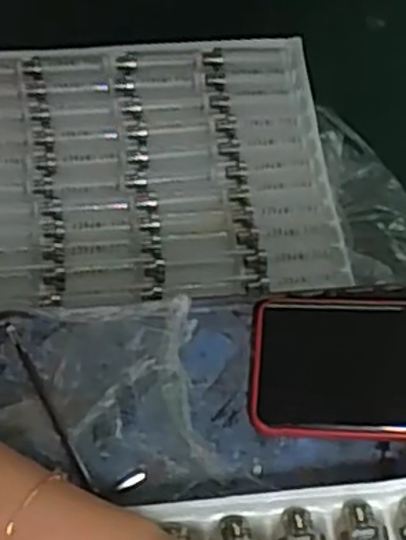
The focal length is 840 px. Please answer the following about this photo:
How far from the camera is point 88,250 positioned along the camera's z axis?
0.76 m

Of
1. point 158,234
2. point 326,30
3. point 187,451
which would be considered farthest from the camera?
point 326,30

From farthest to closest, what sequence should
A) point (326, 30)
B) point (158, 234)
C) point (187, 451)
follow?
point (326, 30)
point (158, 234)
point (187, 451)

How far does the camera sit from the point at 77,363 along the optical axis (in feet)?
1.44

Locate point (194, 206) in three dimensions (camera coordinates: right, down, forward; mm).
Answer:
(-8, -57, 797)

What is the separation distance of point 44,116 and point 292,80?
25.4cm

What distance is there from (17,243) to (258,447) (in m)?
0.42

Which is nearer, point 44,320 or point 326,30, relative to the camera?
point 44,320

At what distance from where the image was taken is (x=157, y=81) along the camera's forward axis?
880 millimetres

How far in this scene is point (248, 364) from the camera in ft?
1.43

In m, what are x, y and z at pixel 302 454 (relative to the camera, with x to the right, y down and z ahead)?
(0.049, 0.091, 0.405)

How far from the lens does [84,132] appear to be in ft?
2.78

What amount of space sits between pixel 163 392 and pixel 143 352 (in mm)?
25

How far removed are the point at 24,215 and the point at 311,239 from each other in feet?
0.87

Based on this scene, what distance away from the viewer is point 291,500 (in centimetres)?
35.9

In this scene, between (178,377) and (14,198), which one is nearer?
(178,377)

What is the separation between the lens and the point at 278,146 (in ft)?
2.75

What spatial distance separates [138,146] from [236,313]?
43.0cm

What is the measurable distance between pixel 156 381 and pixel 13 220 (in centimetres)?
39.7

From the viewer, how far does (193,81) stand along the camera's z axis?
884 millimetres

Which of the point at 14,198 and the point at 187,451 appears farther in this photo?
the point at 14,198

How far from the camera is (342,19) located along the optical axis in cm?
179.1

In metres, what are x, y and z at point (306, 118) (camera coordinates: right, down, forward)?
(0.104, -0.150, 0.873)
